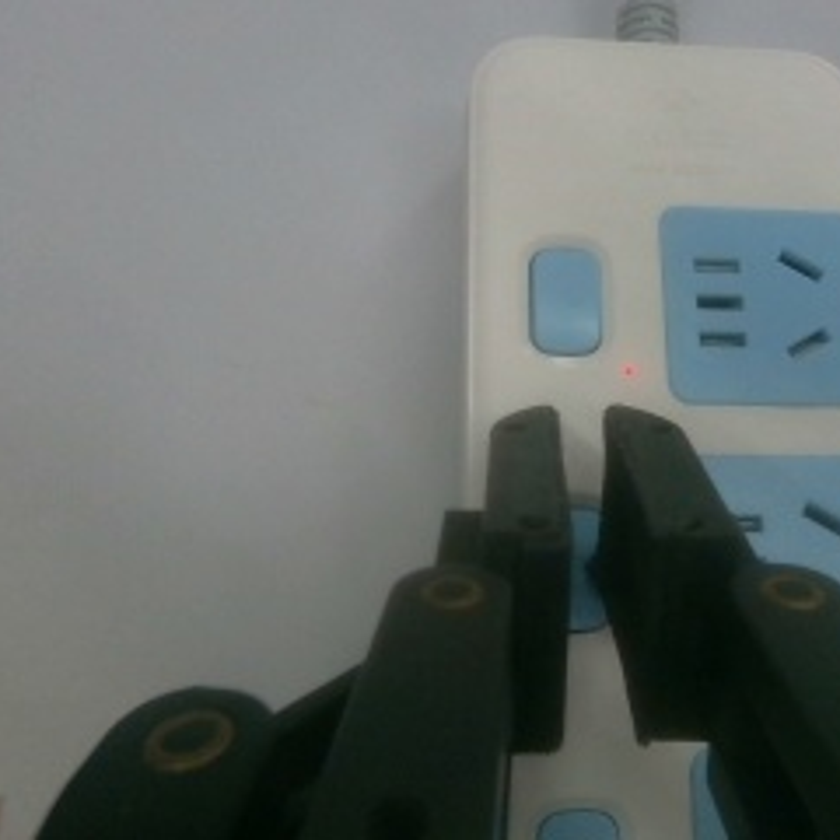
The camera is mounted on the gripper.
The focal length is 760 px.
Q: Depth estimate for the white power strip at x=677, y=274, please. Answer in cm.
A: approx. 12.5 cm
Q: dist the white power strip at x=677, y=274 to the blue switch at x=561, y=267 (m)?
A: approx. 0.019 m
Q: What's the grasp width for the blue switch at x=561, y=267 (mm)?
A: approx. 11 mm
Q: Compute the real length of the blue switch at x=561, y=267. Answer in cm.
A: approx. 1.8 cm
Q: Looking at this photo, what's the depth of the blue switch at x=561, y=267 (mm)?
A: approx. 124 mm
